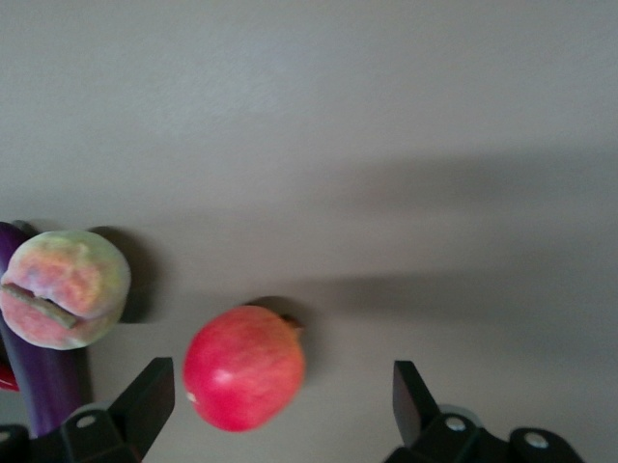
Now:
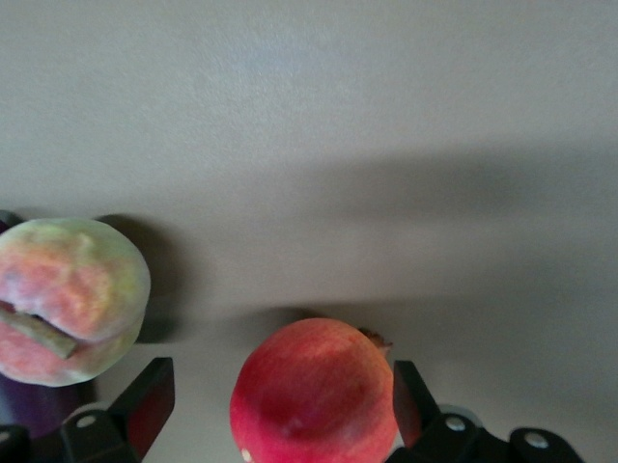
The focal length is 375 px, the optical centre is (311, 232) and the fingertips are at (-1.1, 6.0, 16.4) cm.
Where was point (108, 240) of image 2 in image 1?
[100, 248]
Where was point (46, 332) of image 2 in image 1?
[56, 311]
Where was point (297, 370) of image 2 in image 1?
[225, 340]
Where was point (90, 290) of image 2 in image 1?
[86, 283]
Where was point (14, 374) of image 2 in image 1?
[33, 340]
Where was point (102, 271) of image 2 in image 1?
[95, 270]
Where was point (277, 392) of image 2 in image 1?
[211, 354]
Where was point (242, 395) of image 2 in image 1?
[190, 357]
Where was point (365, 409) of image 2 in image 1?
[270, 366]
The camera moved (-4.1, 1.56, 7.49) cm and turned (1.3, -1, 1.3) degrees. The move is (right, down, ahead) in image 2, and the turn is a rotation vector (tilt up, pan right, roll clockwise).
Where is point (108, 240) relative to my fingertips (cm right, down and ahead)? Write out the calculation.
In image 1: (100, 248)
Lens distortion: small
With the camera's turn undone = (100, 248) rotated by (-1.3, 1, -1.3) degrees = (109, 261)
Disparity in y = 261 - 240 = 21 px
Pixels from centre = 261 - 232 = 29 px
Depth = (focal length * move down - pixels from centre * move ahead) / disparity = (375 * 1.56 - 29 * 7.49) / 21 = (585 - 217.21) / 21 = 367.79 / 21 = 17.5 cm
Right of the camera = (x - centre x) * depth / focal length = (108 - 311) * 17.5 / 375 = -9.5 cm
Down from the camera = (y - centre y) * depth / focal length = (240 - 232) * 17.5 / 375 = 0.4 cm
From the fingertips = (right, down, depth) - fingertips = (-9.5, 0.4, 17.5) - (-1.1, 6.0, 16.4) = (-8.4, -5.6, 1.1) cm
Between the fingers? no
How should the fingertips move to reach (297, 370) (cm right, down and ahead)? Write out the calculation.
In image 1: (225, 340)
Lens distortion: small
With the camera's turn undone = (225, 340) rotated by (-1.3, 1, -1.3) degrees = (234, 351)
Disparity in x = 234 - 297 = -63 px
Pixels from centre = 234 - 311 = -77 px
Depth = (focal length * move right - pixels from centre * move ahead) / disparity = (375 * (-4.1) - (-77) * 7.49) / (-63) = (-1537.5 - (-576.73)) / (-63) = -960.77 / (-63) = 15.3 cm
Right of the camera = (x - centre x) * depth / focal length = (297 - 311) * 15.3 / 375 = -0.6 cm
Down from the camera = (y - centre y) * depth / focal length = (370 - 232) * 15.3 / 375 = 5.6 cm
From the fingertips = (right, down, depth) - fingertips = (-0.6, 5.6, 15.3) - (-1.1, 6.0, 16.4) = (0.5, -0.4, -1.1) cm
Between the fingers? yes
